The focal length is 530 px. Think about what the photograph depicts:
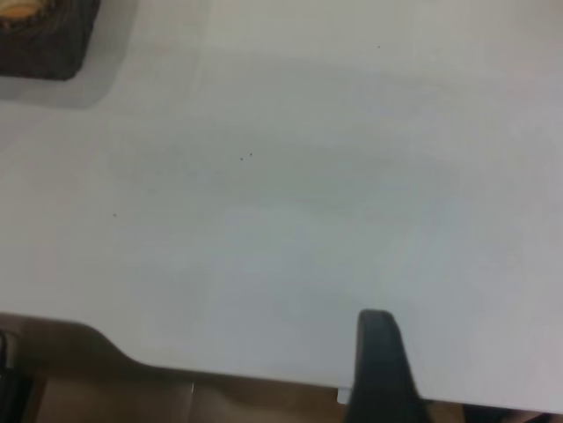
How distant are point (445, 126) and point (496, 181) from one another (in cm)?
6.3

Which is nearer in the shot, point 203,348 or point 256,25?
point 203,348

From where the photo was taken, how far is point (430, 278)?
0.417 meters

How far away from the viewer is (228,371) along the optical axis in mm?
387

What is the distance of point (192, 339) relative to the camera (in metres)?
0.395

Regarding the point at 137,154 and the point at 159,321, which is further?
the point at 137,154

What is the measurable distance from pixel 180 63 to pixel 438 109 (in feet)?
0.755

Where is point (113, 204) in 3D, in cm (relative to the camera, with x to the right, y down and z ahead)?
(-13.1, -0.9, 43.0)

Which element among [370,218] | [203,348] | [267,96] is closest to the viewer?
[203,348]

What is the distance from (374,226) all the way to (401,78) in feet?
0.466

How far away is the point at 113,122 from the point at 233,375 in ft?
0.761

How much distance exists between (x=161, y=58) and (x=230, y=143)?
0.339 feet

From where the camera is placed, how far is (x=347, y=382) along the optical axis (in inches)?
15.20

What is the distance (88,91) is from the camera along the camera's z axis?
46.4 centimetres

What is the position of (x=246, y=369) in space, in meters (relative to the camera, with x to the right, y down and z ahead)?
(-0.022, 0.111, 0.388)

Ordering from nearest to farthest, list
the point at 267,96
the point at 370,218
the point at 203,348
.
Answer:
the point at 203,348, the point at 370,218, the point at 267,96

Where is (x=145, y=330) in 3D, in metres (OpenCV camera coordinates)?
(-0.097, 0.084, 0.396)

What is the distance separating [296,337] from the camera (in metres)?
0.398

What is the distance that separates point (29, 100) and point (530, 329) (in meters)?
0.444

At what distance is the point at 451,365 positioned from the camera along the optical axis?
0.394m

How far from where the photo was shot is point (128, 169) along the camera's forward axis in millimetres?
441

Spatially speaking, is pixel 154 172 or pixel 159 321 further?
pixel 154 172

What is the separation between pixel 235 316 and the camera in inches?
15.82
